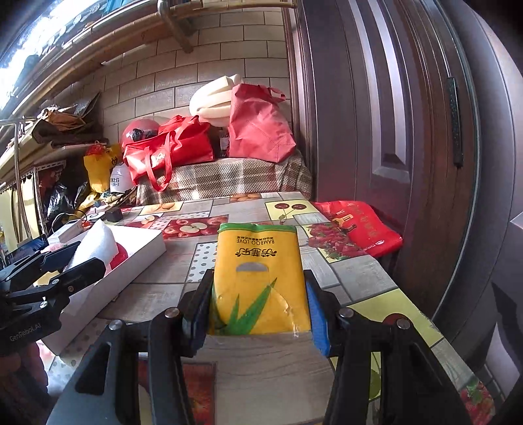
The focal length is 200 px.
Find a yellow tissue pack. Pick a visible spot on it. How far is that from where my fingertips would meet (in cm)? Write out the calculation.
Where the fingertips would meet: at (260, 277), depth ~ 12.9 cm
Yellow tissue pack: at (258, 289), depth ~ 9.7 cm
Forward = object depth - fingertip depth = 9.7 - 12.9 = -3.2 cm
Right of the fingertips ~ -0.1 cm
Down from the fingertips ~ -0.3 cm
Distance = sqrt(forward**2 + right**2 + down**2) = sqrt((-3.2)**2 + (-0.1)**2 + (-0.3)**2) = 3.2 cm
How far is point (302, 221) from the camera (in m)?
0.454
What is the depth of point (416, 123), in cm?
35.5
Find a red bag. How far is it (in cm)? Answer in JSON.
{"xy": [260, 133], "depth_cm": 69.0}
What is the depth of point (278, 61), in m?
0.888
